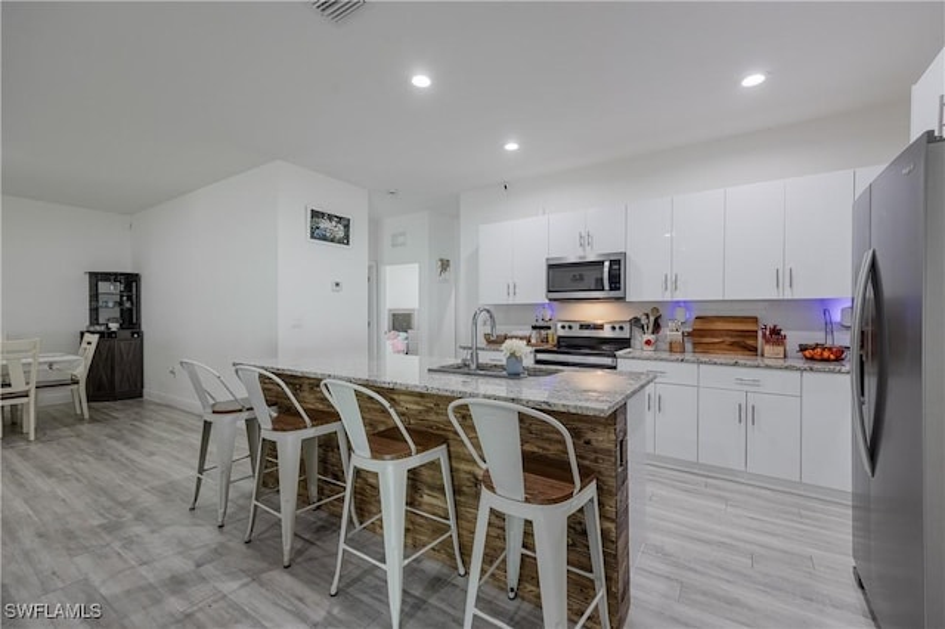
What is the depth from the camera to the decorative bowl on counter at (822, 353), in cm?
315.3
